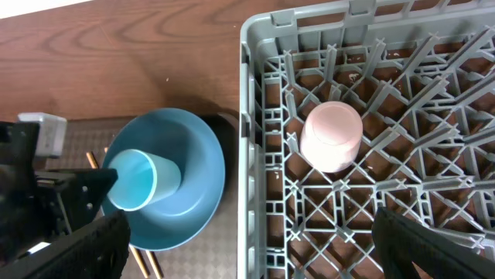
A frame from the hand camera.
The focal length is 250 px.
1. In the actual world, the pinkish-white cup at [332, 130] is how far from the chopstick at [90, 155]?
Around 416 mm, point to point.
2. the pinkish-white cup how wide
58 mm, roughly.
